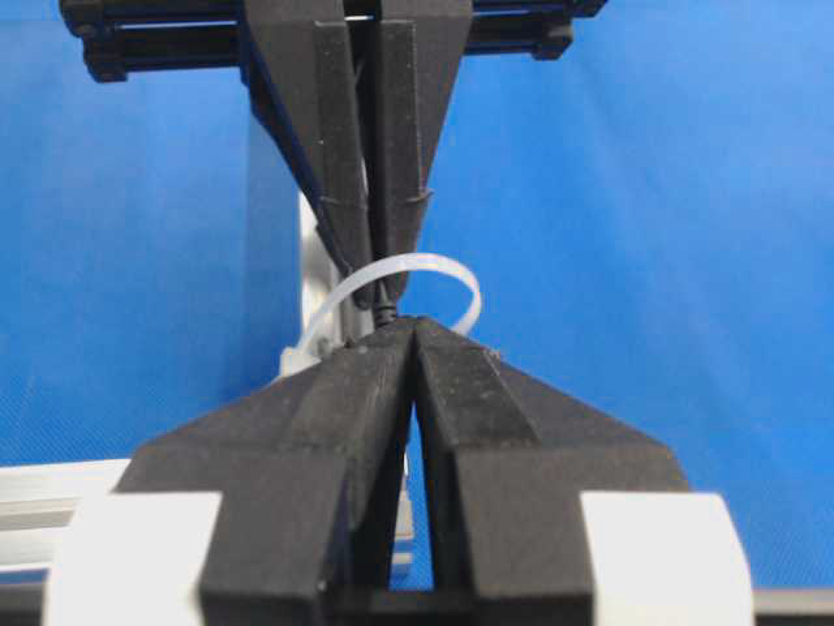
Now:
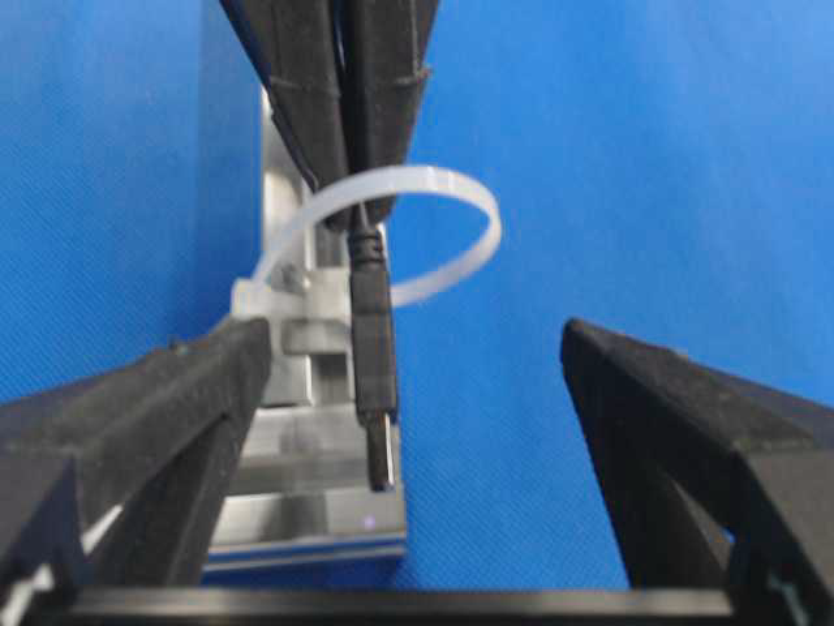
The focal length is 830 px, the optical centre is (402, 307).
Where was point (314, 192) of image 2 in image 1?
[347, 275]
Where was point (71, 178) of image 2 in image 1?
[145, 287]
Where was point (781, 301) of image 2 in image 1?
[705, 376]
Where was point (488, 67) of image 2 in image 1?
[470, 204]
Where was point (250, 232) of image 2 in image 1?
[287, 327]
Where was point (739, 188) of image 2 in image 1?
[669, 292]
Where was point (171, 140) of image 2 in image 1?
[223, 259]
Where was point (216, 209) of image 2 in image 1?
[260, 310]
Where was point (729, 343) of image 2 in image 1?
[665, 408]
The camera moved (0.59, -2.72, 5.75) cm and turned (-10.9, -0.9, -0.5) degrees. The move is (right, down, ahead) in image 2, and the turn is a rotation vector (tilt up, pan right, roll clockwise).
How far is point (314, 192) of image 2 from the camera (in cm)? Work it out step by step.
Same point in image 1: (347, 275)
Lens distortion: small
With the camera's turn undone = (347, 275) rotated by (10.9, 0.9, 0.5) degrees = (360, 113)
Shift in y = 113 - 192 = -79 px
Pixels from centre = 113 - 307 = -194 px
Depth = (focal length · move down - pixels from centre · move ahead) / shift = (830 · (-2.72) - (-194) · 5.75) / (-79) = (-2257.6 - (-1115.5)) / (-79) = -1142.1 / (-79) = 14.5 cm
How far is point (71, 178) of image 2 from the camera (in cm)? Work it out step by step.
Same point in image 1: (145, 287)
Lens distortion: small
With the camera's turn undone = (145, 287) rotated by (10.9, 0.9, 0.5) degrees = (154, 125)
Shift in x = 154 - 71 = 83 px
Pixels from centre = 154 - 402 = -248 px
Depth = (focal length · move right - pixels from centre · move ahead) / shift = (830 · 0.59 - (-248) · 5.75) / 83 = (489.7 - (-1426)) / 83 = 1915.7 / 83 = 23.1 cm
